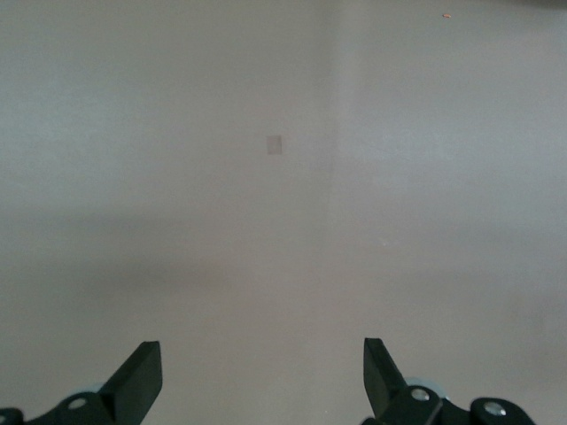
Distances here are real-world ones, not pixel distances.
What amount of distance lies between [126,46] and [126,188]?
213 millimetres

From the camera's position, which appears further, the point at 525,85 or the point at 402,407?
the point at 525,85

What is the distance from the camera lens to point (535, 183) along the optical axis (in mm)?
582

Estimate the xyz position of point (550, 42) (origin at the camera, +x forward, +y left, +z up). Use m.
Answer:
(0.555, -0.429, 0.282)

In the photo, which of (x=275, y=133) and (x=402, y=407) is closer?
(x=402, y=407)

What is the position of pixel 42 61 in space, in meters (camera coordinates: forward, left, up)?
(0.505, 0.361, 0.230)

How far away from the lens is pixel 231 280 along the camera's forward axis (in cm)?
56.6

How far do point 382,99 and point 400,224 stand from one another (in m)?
0.206

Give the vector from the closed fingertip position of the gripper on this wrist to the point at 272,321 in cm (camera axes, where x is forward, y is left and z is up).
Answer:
(41.6, 1.3, -11.6)

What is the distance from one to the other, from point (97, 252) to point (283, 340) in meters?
0.336

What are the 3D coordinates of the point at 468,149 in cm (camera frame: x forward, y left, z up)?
(56.7, -30.2, 11.2)

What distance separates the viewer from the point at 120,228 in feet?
1.784

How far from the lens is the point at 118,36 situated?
508 millimetres

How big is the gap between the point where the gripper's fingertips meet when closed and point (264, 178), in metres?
0.405

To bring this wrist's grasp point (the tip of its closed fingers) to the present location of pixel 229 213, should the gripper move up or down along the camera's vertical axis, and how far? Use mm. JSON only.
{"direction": "up", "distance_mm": 66}

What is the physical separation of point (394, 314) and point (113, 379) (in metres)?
0.548

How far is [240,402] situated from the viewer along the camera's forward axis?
23.41 inches

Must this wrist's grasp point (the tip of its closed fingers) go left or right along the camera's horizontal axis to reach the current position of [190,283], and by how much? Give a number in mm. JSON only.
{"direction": "left", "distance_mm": 146}

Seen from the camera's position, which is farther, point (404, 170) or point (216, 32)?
point (404, 170)

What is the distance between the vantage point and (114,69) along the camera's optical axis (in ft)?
1.685

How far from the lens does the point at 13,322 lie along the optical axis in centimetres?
54.9

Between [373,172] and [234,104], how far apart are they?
0.808 feet

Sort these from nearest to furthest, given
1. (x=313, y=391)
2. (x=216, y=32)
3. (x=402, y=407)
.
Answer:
1. (x=402, y=407)
2. (x=216, y=32)
3. (x=313, y=391)

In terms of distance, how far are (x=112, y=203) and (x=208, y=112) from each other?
0.207 metres

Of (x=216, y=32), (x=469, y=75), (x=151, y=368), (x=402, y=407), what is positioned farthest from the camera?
(x=469, y=75)

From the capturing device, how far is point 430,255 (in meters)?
0.585

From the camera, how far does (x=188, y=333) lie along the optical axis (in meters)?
0.572
